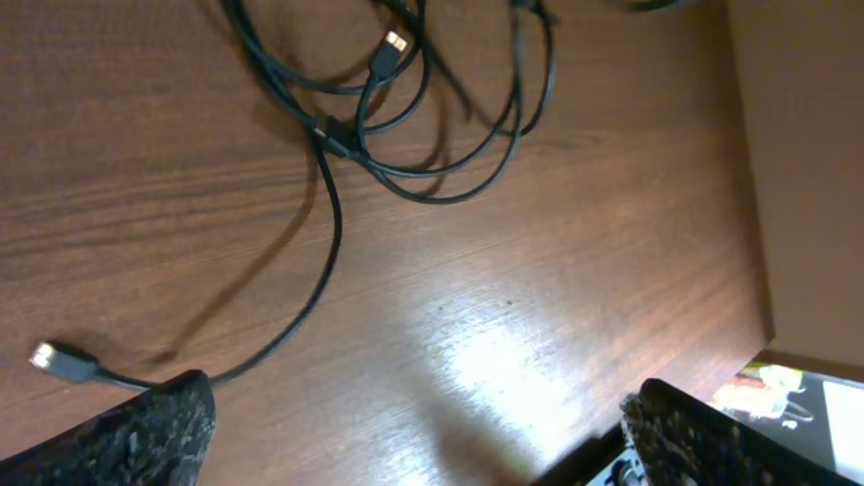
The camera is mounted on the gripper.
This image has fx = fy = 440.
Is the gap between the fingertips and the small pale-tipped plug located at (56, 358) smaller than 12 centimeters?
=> No
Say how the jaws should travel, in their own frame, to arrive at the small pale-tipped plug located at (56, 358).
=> Left: 20.3 centimeters / down: 8.6 centimeters / forward: 11.2 centimeters
